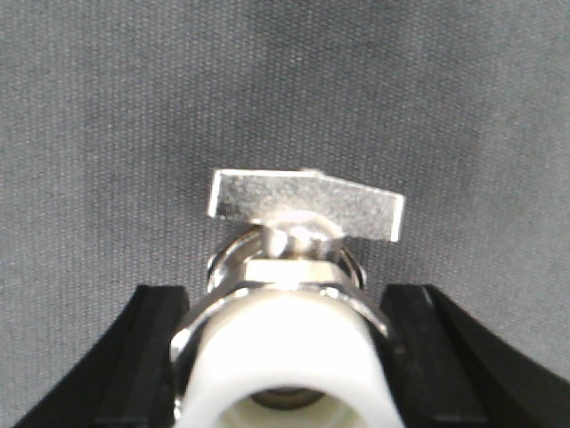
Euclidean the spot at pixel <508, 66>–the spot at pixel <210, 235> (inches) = 5.0
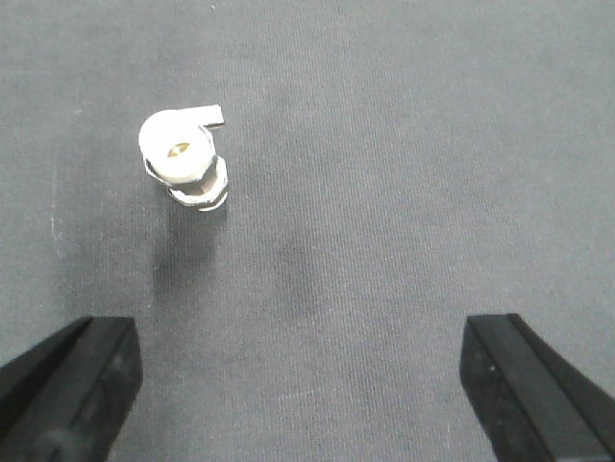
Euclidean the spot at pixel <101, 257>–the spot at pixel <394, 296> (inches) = 8.0
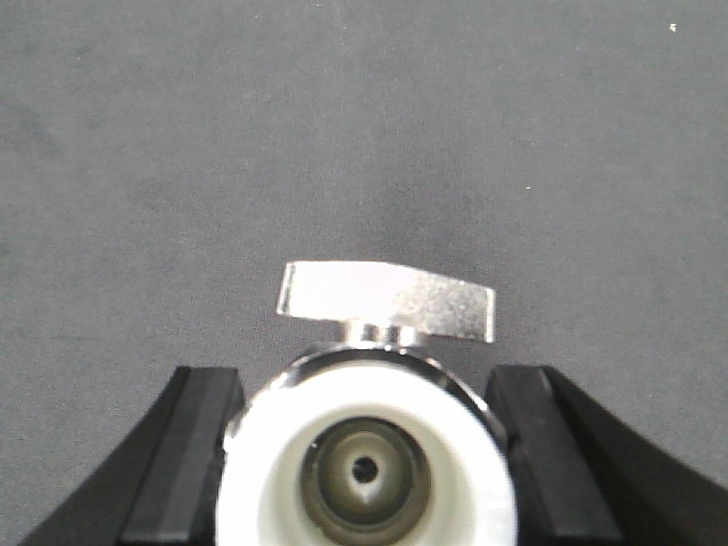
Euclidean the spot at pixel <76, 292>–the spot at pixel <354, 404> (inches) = 16.3
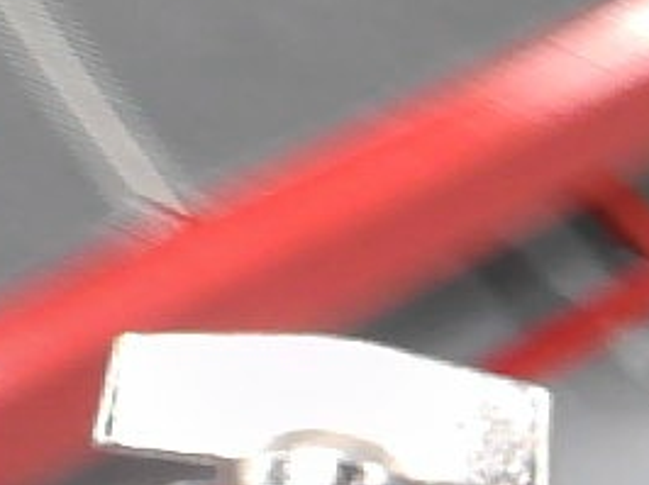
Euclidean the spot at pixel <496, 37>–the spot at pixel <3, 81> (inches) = 9.7
